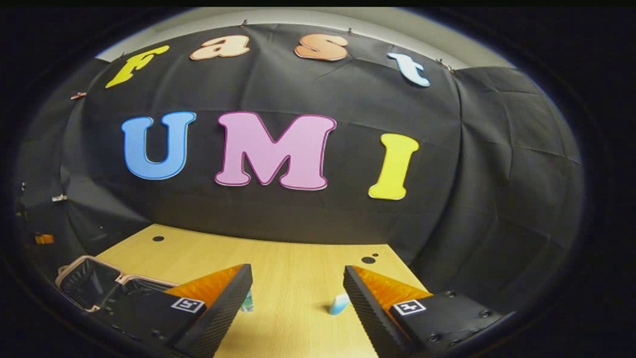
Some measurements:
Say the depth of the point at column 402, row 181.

Looks like 66.0 cm.

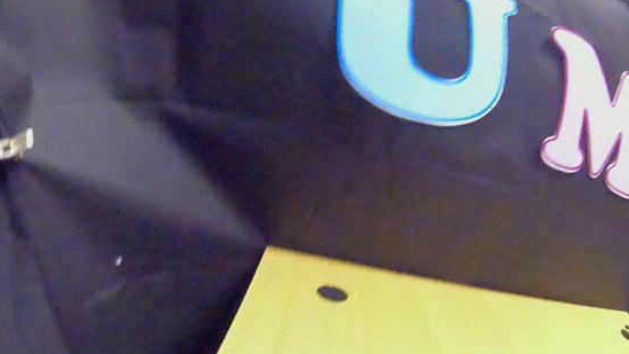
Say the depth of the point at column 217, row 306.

Looks like 61.9 cm.

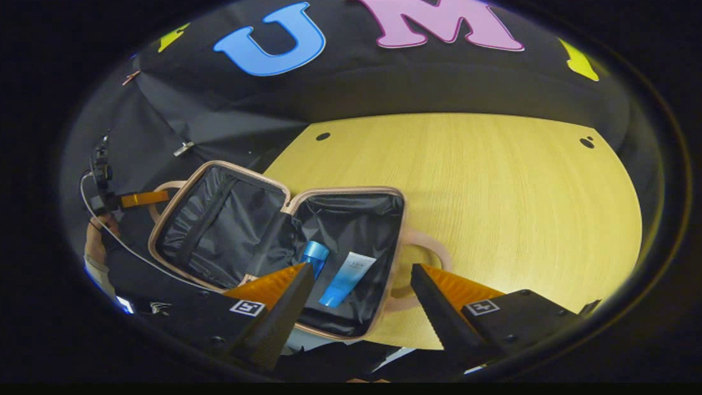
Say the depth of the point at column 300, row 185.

Looks like 54.5 cm.

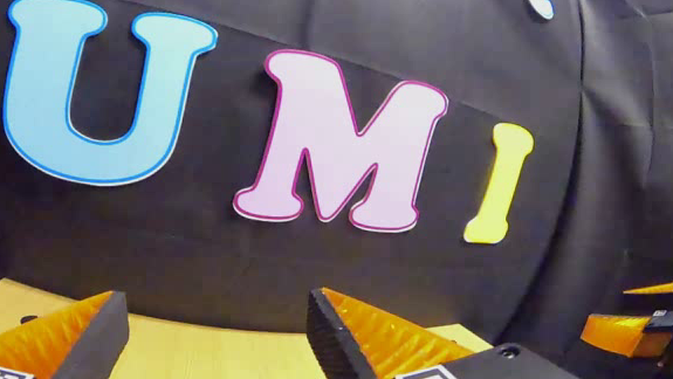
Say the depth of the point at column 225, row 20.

Looks like 52.4 cm.

